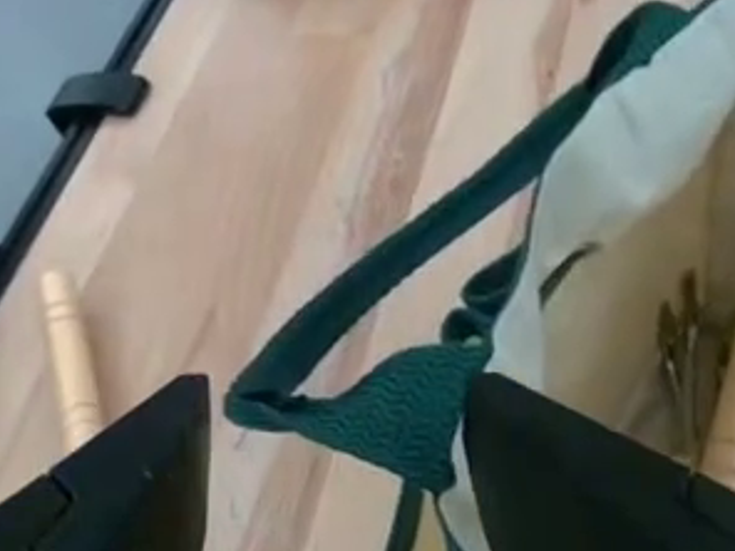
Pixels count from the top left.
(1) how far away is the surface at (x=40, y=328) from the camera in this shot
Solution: Around 35.1 cm
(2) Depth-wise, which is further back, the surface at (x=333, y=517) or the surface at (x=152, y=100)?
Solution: The surface at (x=152, y=100)
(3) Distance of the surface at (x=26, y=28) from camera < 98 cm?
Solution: Nope
